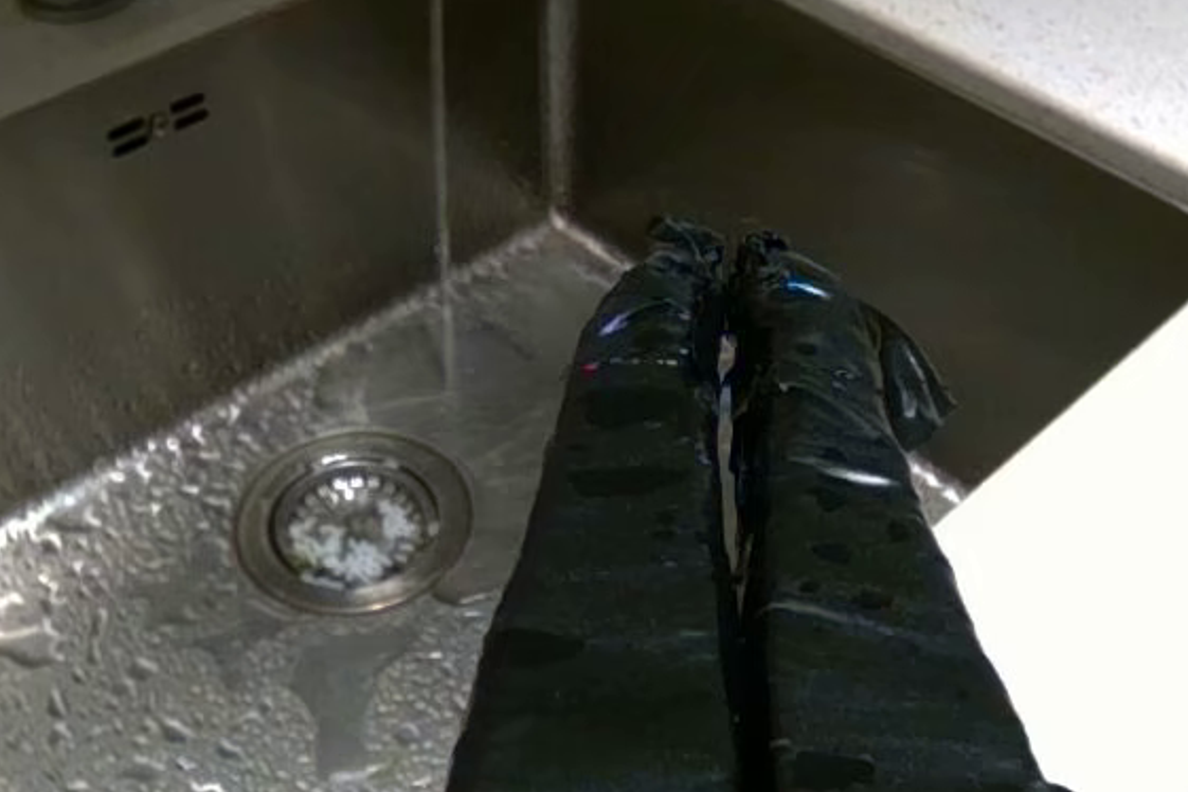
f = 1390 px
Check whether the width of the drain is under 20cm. Yes.
